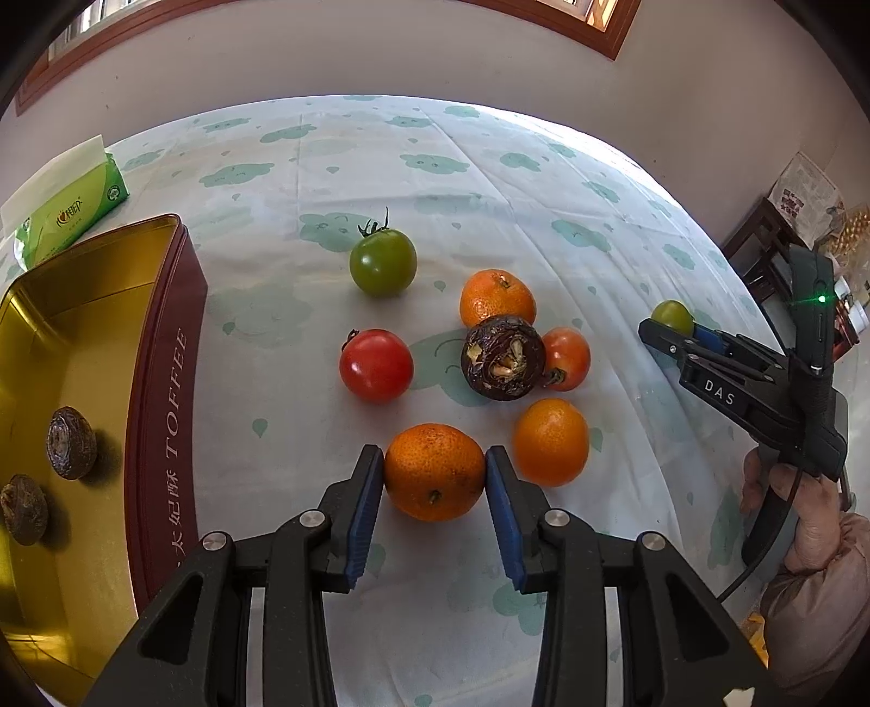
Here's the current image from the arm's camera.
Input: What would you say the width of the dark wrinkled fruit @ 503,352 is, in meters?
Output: About 0.038 m.
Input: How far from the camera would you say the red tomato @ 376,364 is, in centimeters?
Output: About 13.2 cm.
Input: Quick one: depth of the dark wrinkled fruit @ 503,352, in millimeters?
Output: About 143 mm.
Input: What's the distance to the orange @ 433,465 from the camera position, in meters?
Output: About 0.103 m.
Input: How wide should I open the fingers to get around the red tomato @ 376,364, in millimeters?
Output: About 31 mm.
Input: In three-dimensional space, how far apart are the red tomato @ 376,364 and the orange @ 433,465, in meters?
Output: About 0.049 m.
